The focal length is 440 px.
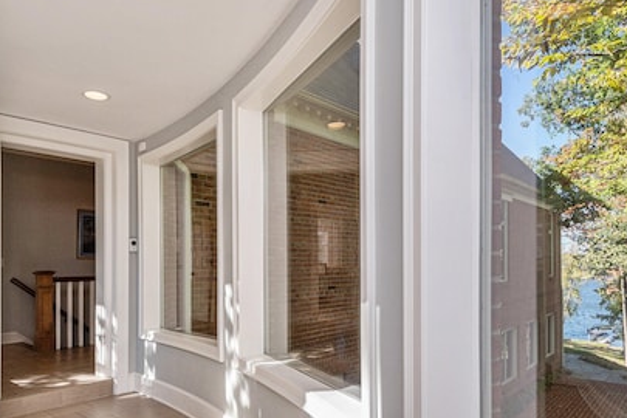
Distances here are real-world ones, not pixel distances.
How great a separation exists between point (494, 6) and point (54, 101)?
310 cm

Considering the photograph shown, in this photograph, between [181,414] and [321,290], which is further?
[181,414]

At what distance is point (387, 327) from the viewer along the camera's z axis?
4.51ft

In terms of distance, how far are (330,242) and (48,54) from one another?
194 cm

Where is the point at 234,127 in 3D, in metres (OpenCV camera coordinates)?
(-0.49, -0.49, 2.81)

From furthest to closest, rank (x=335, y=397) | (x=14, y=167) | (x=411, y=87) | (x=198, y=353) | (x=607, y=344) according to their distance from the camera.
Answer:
(x=14, y=167), (x=198, y=353), (x=335, y=397), (x=411, y=87), (x=607, y=344)

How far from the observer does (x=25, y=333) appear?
5.78m

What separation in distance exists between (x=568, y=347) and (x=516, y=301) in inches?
7.3

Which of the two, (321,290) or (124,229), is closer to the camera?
(321,290)

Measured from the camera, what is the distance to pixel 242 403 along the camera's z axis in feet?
8.63

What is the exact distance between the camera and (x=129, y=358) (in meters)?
4.00

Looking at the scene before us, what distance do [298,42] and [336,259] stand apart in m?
1.01

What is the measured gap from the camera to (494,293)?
126cm

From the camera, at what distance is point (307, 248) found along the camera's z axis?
2384 millimetres

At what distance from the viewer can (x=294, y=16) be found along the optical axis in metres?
2.16

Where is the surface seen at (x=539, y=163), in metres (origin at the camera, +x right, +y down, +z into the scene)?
(0.58, -0.11, 1.16)

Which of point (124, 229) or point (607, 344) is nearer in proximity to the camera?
point (607, 344)

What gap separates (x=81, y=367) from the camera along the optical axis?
4403mm

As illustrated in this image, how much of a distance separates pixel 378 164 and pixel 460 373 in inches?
27.1

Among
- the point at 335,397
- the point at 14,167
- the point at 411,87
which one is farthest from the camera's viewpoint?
the point at 14,167

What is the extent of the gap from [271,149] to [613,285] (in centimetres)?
211

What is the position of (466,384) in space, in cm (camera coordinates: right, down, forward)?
(44, 50, 122)

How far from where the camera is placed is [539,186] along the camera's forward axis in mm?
1156
